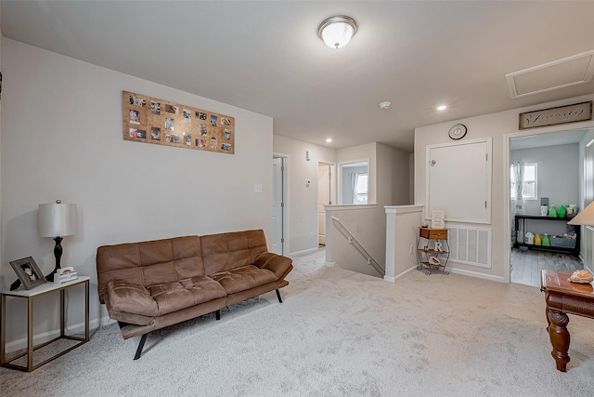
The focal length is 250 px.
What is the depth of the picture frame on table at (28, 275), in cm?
185.2
